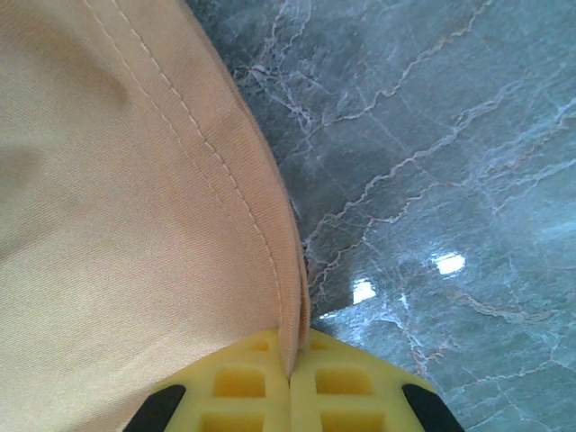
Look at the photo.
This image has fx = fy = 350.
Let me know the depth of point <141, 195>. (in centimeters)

Roughly 8.6 centimeters.

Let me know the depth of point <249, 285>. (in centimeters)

Roughly 9.2 centimeters.

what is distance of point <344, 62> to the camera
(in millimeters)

Roughly 77 millimeters.

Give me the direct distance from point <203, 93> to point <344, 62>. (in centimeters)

Roughly 3.1 centimeters.

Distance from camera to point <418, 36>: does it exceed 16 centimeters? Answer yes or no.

No.

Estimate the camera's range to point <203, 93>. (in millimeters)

Roughly 73 millimeters.

